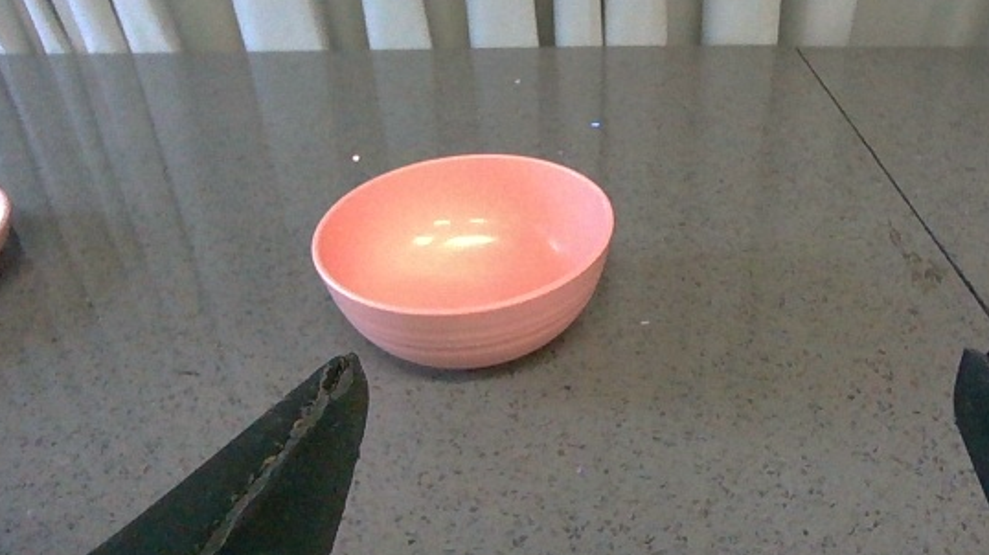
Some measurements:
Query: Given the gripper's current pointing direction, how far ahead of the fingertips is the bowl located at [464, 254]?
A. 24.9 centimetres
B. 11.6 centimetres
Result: A.
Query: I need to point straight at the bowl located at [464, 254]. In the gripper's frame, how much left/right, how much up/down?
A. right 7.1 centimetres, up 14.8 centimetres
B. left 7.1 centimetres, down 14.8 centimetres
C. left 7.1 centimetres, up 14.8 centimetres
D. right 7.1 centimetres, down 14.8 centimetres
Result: B.
